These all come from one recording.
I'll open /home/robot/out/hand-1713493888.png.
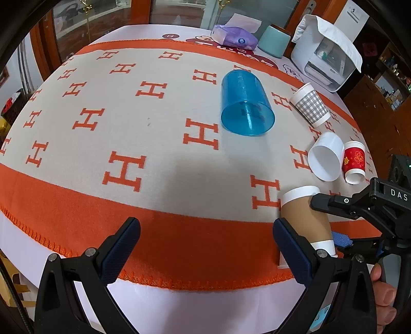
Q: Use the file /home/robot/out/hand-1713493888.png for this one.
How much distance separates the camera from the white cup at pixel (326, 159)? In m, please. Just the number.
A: 0.200
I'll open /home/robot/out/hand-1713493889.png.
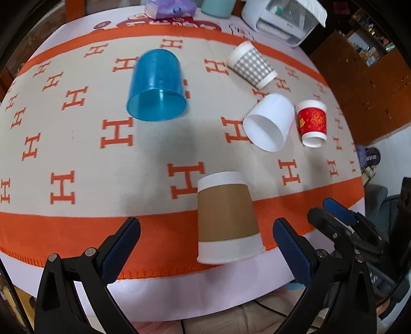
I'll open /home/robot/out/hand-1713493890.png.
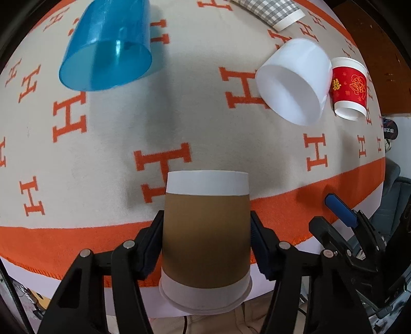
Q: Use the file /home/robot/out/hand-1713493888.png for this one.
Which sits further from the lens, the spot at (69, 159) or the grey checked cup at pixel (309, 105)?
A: grey checked cup at pixel (309, 105)
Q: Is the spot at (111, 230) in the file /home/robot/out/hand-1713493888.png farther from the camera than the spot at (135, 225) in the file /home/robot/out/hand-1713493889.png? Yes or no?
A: yes
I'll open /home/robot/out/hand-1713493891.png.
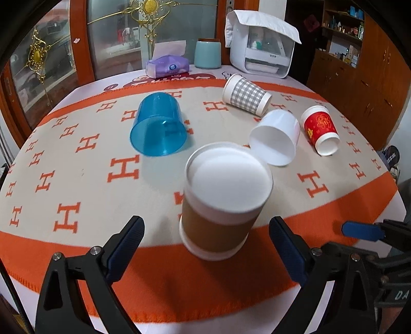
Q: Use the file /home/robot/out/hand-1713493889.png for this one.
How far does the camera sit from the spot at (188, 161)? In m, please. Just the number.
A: 0.199
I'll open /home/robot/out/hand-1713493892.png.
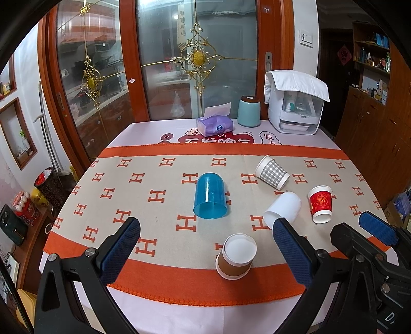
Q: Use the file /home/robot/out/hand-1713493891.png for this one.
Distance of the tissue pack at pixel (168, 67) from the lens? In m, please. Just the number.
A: 0.434
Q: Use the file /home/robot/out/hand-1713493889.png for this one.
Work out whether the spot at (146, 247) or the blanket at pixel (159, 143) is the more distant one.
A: blanket at pixel (159, 143)
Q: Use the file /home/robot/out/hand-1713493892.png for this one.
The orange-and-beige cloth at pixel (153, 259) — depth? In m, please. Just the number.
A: 0.284
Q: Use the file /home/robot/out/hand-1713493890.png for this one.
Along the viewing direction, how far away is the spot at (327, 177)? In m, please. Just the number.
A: 0.165
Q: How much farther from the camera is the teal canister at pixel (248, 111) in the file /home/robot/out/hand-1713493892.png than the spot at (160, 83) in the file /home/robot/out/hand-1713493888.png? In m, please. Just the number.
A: 0.431
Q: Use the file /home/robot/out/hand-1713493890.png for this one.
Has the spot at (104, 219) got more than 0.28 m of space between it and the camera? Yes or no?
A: no
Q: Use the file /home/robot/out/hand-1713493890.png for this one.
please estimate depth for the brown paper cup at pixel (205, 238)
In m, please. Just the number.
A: 0.078
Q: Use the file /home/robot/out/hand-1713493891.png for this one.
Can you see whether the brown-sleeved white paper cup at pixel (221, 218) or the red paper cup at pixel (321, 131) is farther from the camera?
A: red paper cup
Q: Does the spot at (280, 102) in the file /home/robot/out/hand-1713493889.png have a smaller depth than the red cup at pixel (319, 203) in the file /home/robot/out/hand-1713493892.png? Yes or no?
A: yes
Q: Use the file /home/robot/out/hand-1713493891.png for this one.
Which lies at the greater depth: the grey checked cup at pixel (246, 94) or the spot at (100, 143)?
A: grey checked cup at pixel (246, 94)
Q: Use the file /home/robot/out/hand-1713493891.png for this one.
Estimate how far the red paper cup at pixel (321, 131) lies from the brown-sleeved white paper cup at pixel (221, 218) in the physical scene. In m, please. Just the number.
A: 0.253
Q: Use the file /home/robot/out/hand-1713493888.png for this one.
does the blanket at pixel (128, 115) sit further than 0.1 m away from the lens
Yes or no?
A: yes
